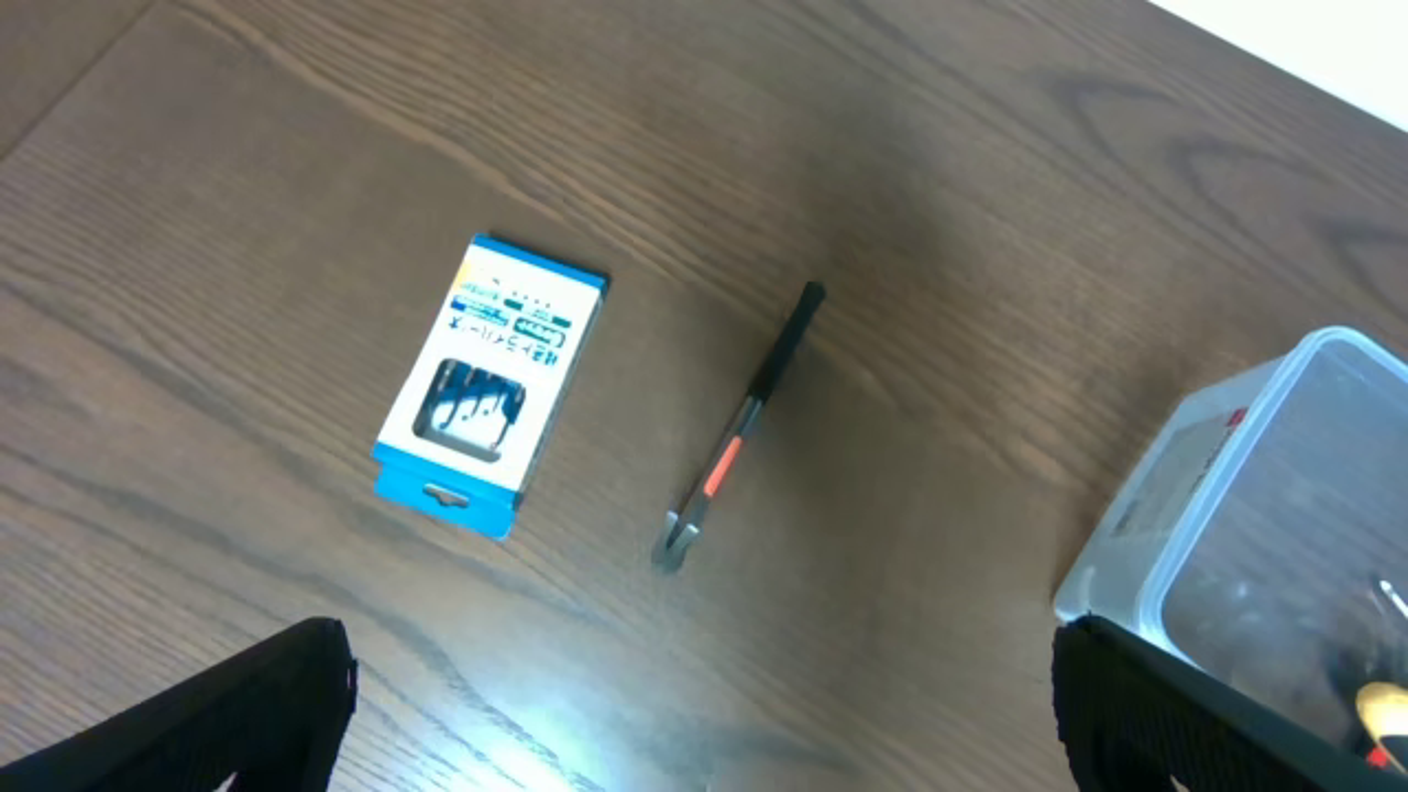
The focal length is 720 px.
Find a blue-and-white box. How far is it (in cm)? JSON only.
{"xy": [463, 438], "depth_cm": 37.2}
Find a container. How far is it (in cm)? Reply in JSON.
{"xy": [1244, 557], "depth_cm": 40.6}
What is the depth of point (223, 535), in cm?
37.0
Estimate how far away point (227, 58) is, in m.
0.43
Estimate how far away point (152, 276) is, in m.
0.40
